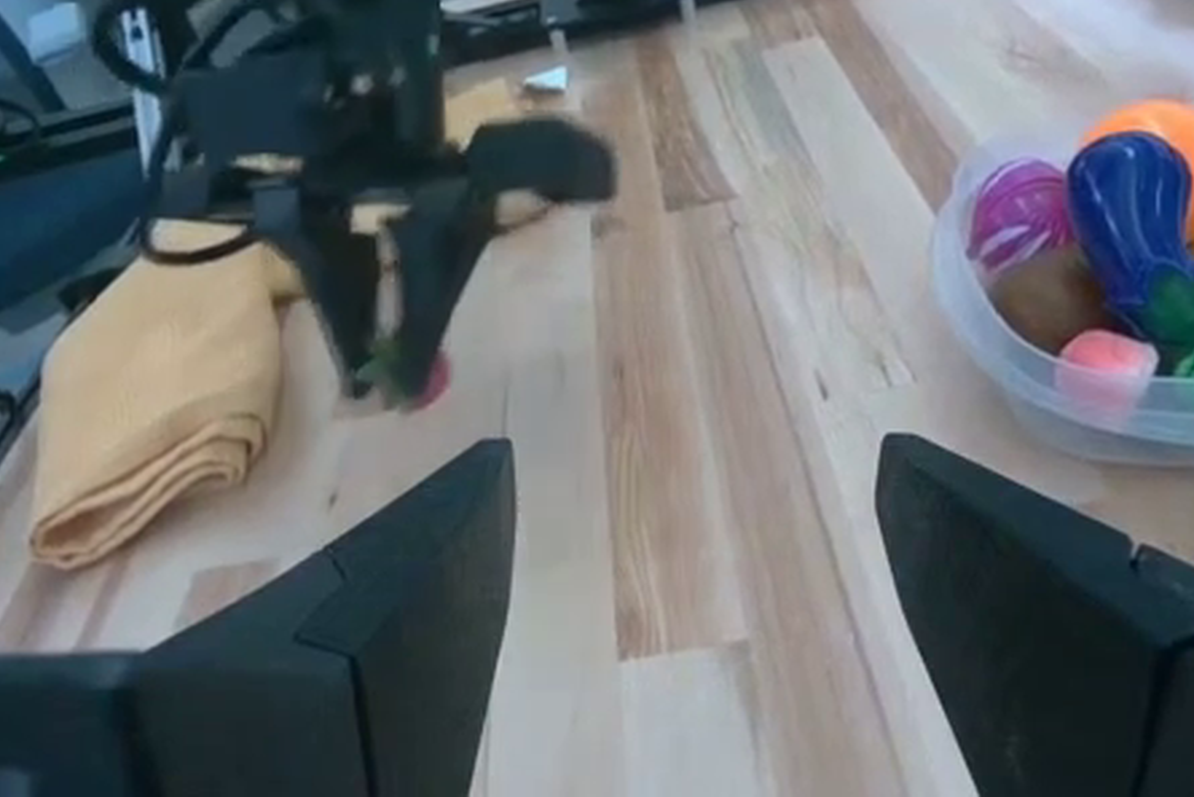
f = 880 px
(1) Find which of the glossy purple eggplant @ 1128,178 and the yellow cloth @ 162,379 lies farther from the camera.
Solution: The yellow cloth.
(2) length the glossy purple eggplant @ 1128,178 please
Solution: 6.8 cm.
